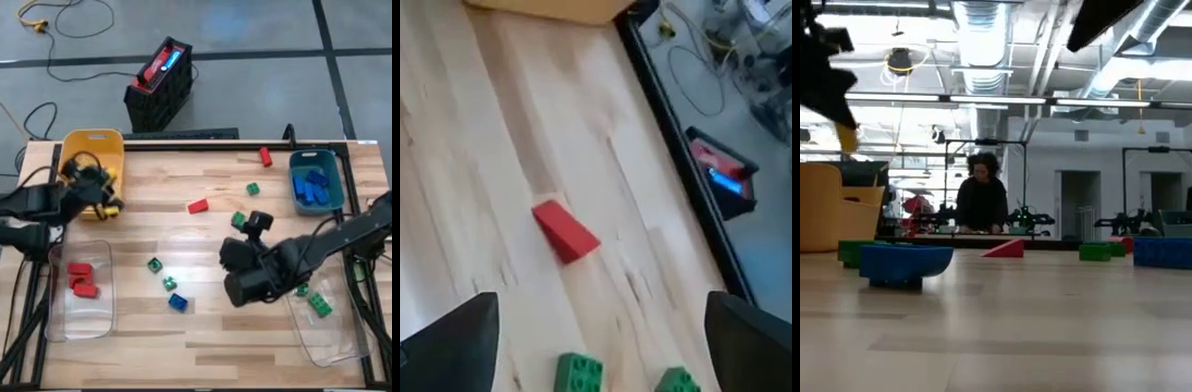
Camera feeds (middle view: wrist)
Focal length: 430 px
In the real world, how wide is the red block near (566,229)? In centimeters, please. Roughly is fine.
3 cm.
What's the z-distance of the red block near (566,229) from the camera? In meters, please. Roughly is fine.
0.39 m.
